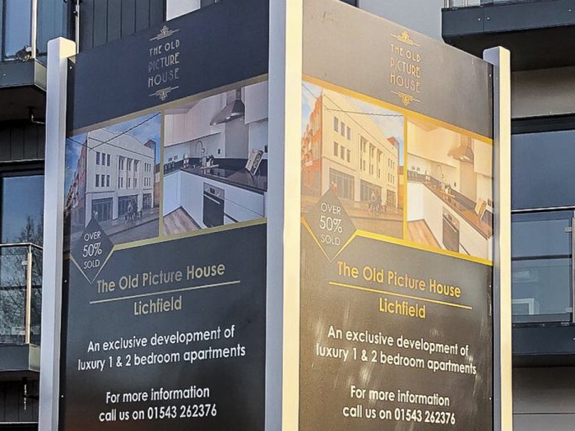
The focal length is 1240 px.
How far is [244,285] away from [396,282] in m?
0.63

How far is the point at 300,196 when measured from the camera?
419cm

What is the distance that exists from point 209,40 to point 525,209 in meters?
8.18

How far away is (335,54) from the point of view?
443 centimetres

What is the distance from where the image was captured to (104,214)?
4.78 m

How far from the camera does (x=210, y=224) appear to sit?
4.38 meters

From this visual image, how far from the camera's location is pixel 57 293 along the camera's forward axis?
4.88 meters

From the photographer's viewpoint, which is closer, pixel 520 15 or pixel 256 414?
pixel 256 414

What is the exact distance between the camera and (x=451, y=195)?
4.80 metres

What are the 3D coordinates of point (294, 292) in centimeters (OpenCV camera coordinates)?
(2, 25, 411)

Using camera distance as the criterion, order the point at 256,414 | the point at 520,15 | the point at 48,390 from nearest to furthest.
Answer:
the point at 256,414
the point at 48,390
the point at 520,15

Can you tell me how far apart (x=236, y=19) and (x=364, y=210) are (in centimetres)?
82

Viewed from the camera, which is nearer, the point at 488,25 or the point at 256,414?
the point at 256,414

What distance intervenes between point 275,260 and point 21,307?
31.8 ft

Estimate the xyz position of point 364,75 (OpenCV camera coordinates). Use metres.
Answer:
(0.28, -0.51, 4.55)

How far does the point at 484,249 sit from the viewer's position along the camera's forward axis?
16.2 feet

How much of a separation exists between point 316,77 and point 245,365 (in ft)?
3.36

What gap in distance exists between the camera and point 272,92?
166 inches

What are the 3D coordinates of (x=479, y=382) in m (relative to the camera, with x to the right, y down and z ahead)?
(0.75, 0.65, 4.82)

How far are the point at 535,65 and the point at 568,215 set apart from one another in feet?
5.84

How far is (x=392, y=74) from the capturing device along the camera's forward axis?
4665 millimetres

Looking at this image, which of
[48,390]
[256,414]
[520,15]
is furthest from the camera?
[520,15]

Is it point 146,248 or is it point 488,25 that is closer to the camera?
point 146,248
